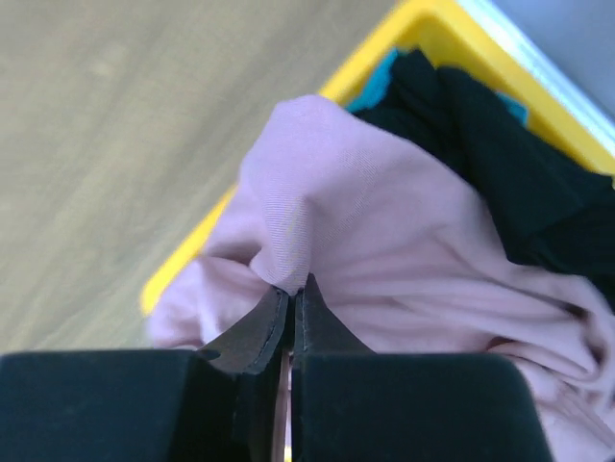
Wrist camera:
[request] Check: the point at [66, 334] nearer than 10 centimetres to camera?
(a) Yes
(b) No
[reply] (b)
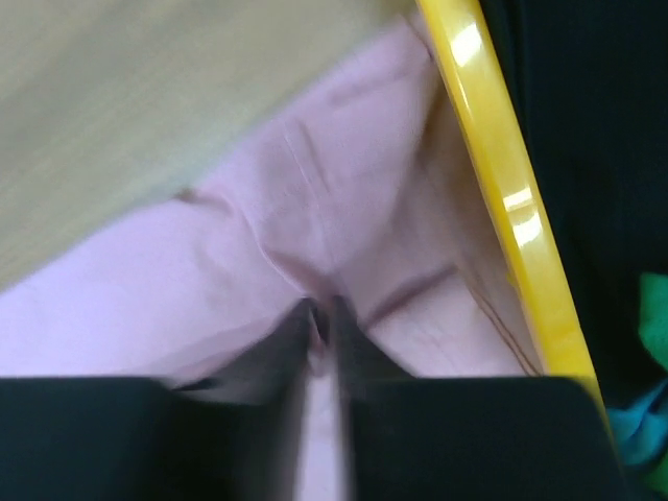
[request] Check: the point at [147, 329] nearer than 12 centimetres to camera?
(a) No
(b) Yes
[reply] (a)
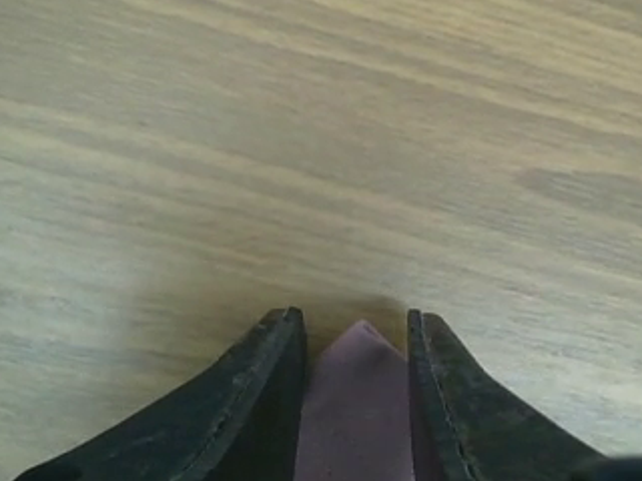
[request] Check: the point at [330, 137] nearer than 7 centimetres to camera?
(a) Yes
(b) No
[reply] (b)
